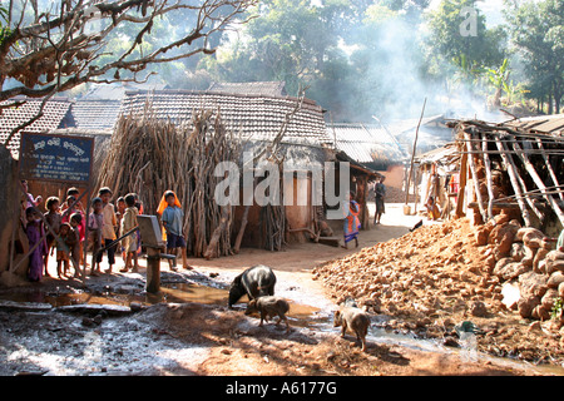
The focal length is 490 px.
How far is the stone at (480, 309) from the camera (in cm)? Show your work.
Edge pixels: (469, 309), (487, 309)
Real size ≈ 20.4 cm
Size in pixels = 487 - 469 = 18 px
Depth = focal length · real size / size in pixels = 490 · 20.4 / 18 = 555.3 cm
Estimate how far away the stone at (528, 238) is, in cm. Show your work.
Edge pixels: (515, 236), (545, 236)
Real size ≈ 36.4 cm
Size in pixels = 545 - 515 = 30 px
Depth = focal length · real size / size in pixels = 490 · 36.4 / 30 = 594.5 cm
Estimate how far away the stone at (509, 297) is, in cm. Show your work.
Edge pixels: (511, 282), (511, 309)
Real size ≈ 32.2 cm
Size in pixels = 309 - 282 = 27 px
Depth = focal length · real size / size in pixels = 490 · 32.2 / 27 = 584.4 cm
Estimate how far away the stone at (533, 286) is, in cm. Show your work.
Edge pixels: (518, 280), (547, 280)
Real size ≈ 33.3 cm
Size in pixels = 547 - 518 = 29 px
Depth = focal length · real size / size in pixels = 490 · 33.3 / 29 = 562.7 cm
